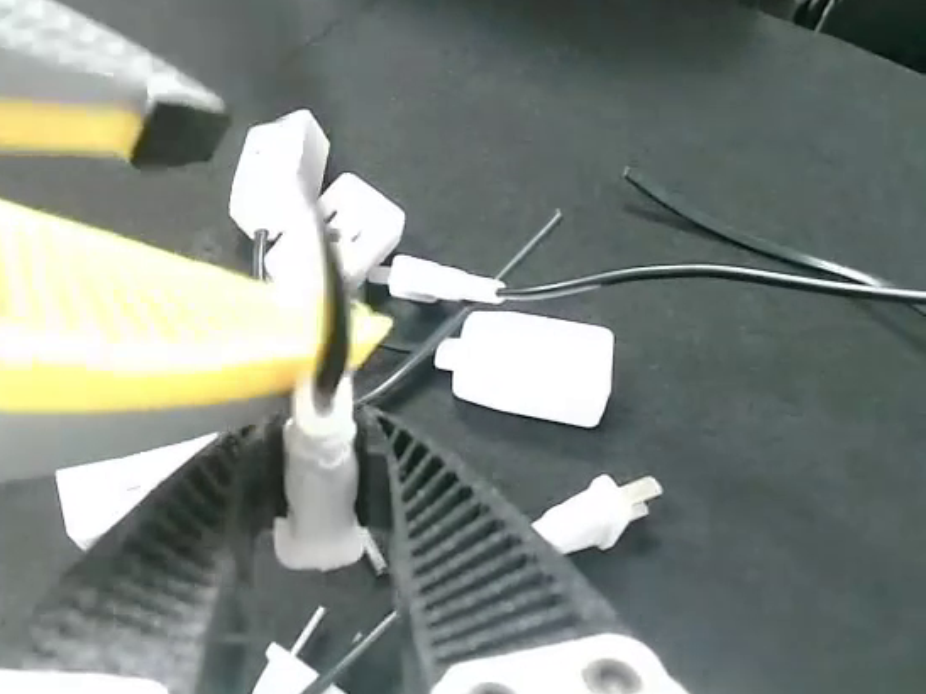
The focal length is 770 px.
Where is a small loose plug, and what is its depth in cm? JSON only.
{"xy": [596, 513], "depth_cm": 21.7}
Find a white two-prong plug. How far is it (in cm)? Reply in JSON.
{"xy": [319, 490], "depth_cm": 11.7}
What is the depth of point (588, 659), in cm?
7.9
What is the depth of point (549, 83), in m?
0.35
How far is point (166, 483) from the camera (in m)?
0.11
